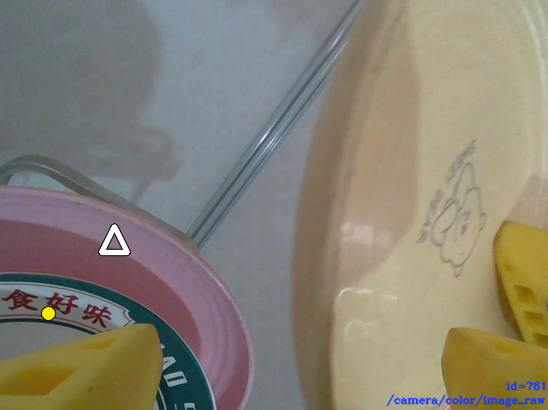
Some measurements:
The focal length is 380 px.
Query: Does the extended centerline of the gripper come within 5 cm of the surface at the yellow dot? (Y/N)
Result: N.
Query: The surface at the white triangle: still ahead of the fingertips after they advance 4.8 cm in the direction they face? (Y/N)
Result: Y.
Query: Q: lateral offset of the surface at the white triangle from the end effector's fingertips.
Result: Left 9.1 cm.
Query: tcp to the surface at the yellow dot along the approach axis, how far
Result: 5.9 cm.
